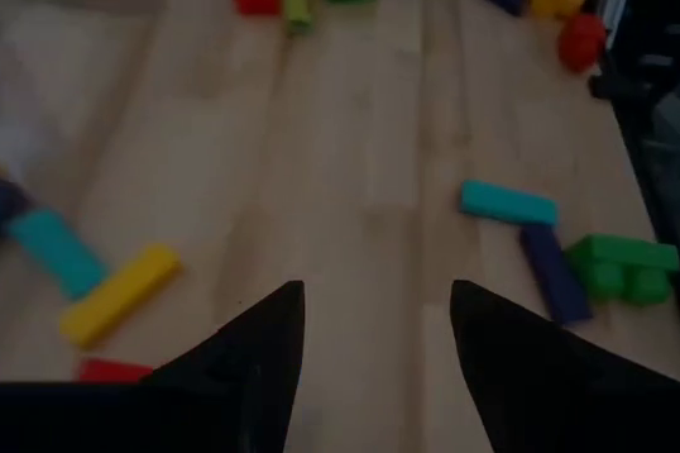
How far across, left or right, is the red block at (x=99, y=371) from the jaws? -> 14.0 centimeters left.
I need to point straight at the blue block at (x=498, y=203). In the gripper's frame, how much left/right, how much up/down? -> 10.8 centimeters right, 3.2 centimeters down.
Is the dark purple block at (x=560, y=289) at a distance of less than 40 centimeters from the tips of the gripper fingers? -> Yep.
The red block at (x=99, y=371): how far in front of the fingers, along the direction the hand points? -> About 7.9 centimeters.
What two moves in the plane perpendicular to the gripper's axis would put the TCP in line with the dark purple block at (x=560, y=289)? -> 14.0 centimeters right, 8.0 centimeters down.
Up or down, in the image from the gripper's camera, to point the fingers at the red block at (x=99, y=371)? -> Down.
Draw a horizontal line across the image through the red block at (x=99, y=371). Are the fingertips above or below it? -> Above.
